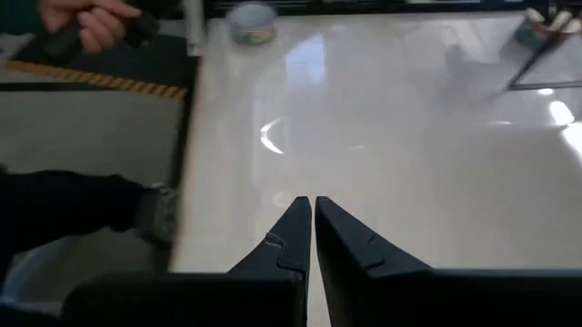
Using depth, how far is the corner can at <252, 21> from point <158, 144>?
104.1 cm
the depth at the corner can at <252, 21>?
52.6 cm
Give the 3D distance separating point <396, 239> and point <452, 190>.
11.0 cm
what depth is point <396, 239> at
35.7 cm
distance camera point <158, 144>
139.5 cm
For this image, determine the depth of point <458, 186>.
39.5 cm
Work out how far point <296, 170> is from the camera's viewpoint.
40.5 cm
Point <452, 190> is how far from the camera?
39.2 cm
